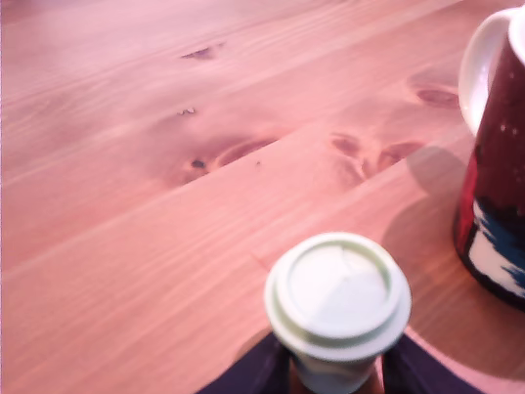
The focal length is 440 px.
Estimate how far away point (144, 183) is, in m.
0.187
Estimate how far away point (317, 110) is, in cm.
22.7
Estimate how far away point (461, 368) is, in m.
0.140
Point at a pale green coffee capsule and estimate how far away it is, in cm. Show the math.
Location: (336, 309)
Endpoints: (283, 343), (402, 273)
Size in pixels = √((402 - 283)² + (343 - 273)²) = 138 px
Actual size ≈ 3.3 cm
Distance = focal length × actual size / size in pixels = 440 × 3.3 / 138 = 10.5 cm
